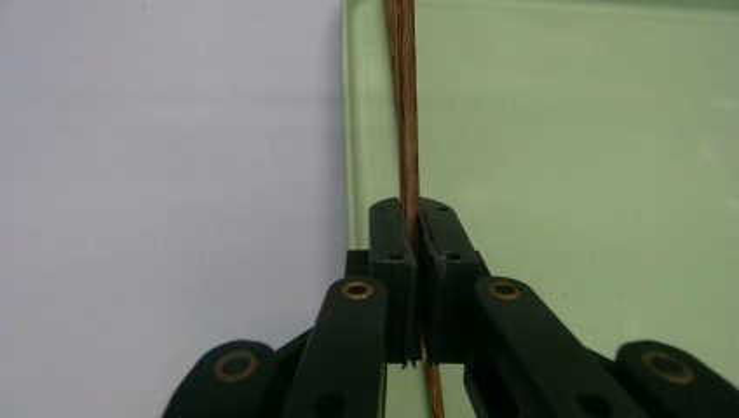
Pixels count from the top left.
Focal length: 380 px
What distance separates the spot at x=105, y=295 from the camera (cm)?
14.8 centimetres.
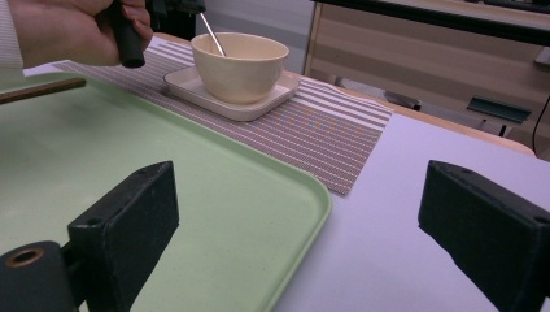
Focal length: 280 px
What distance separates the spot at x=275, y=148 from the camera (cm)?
29.2 centimetres.
